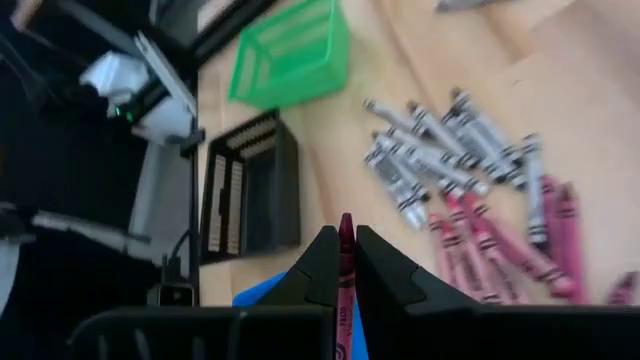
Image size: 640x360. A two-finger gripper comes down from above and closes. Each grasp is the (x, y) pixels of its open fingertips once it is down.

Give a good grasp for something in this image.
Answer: [[260, 279], [265, 239]]

